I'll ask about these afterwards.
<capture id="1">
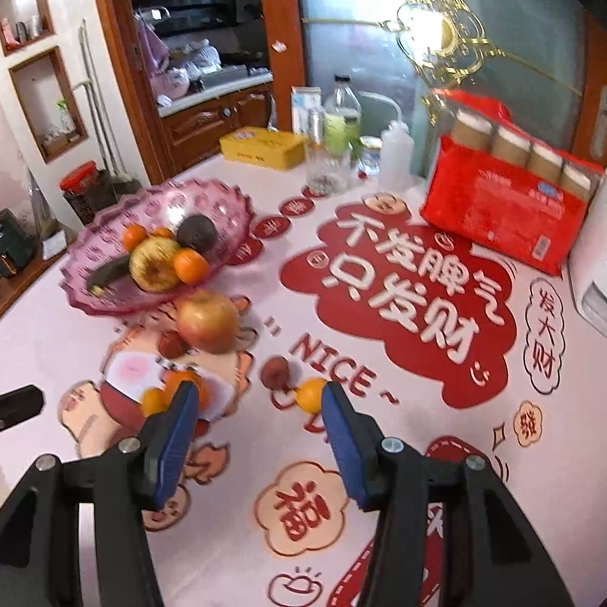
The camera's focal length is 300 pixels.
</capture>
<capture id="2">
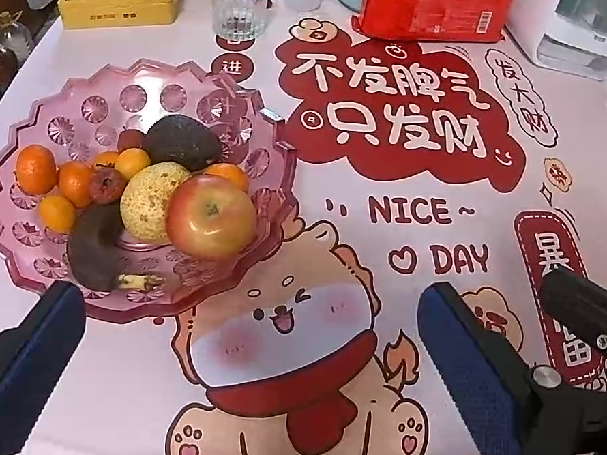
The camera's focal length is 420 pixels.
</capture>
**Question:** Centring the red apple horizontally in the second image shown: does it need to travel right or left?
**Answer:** right

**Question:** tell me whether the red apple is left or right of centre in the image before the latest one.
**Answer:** left

